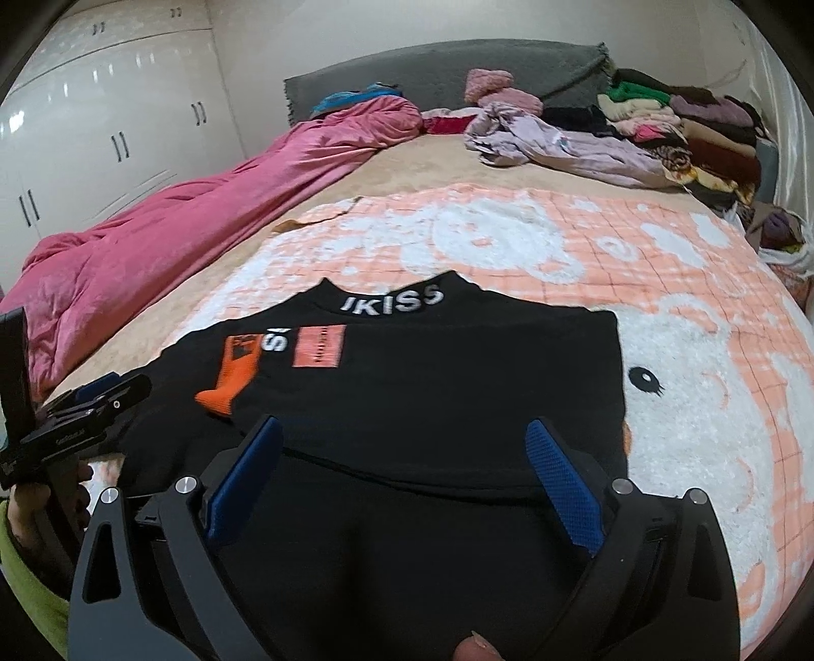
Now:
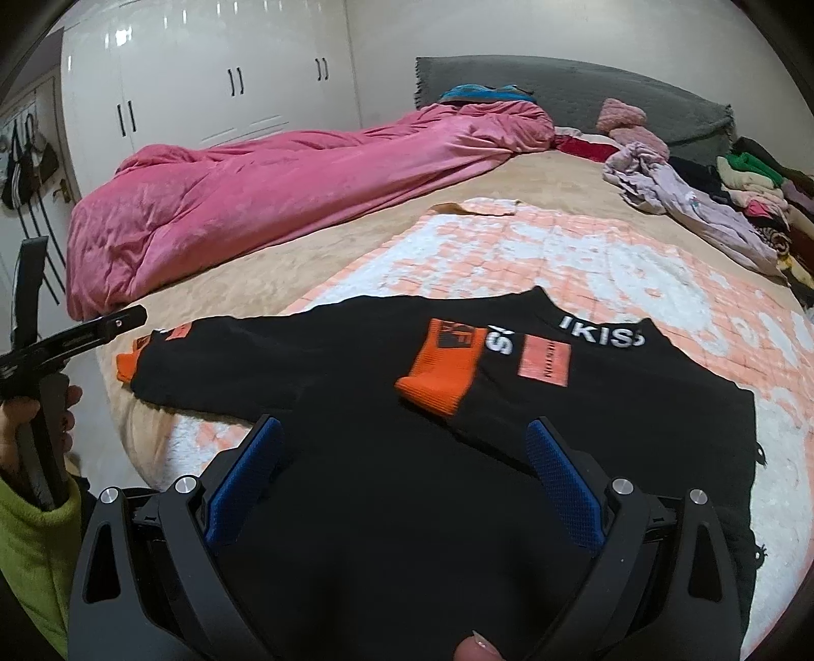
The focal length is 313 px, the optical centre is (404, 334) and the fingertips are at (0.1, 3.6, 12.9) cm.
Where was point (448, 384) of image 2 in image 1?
[229, 389]
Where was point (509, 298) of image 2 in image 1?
[296, 298]
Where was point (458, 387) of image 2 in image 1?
[234, 390]
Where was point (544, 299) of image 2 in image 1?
[328, 288]
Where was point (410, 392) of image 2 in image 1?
[204, 402]
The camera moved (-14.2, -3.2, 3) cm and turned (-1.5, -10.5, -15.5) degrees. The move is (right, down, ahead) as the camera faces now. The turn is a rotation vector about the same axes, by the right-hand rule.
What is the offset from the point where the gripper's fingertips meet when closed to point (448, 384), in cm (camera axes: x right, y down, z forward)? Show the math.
Match in image 1: (229, 389)
Lens distortion: too large to triangulate
Estimated depth: about 22.6 cm
Right of the camera = (x - centre x) * depth / focal length = (448 - 404) * 22.6 / 313 = 3.2 cm
Down from the camera = (y - centre y) * depth / focal length = (384 - 334) * 22.6 / 313 = 3.6 cm
Offset = (right, down, depth) - fingertips = (3.2, 3.6, 22.6) - (0.1, 3.6, 12.9) = (3.1, 0.0, 9.7) cm
Between the fingers? no
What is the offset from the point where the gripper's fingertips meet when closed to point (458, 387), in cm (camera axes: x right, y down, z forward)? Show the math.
Match in image 1: (234, 390)
Lens distortion: too large to triangulate
Estimated depth: about 22.1 cm
Right of the camera = (x - centre x) * depth / focal length = (458 - 404) * 22.1 / 313 = 3.8 cm
Down from the camera = (y - centre y) * depth / focal length = (387 - 334) * 22.1 / 313 = 3.7 cm
Offset = (right, down, depth) - fingertips = (3.8, 3.7, 22.1) - (0.1, 3.6, 12.9) = (3.7, 0.1, 9.2) cm
Between the fingers? no
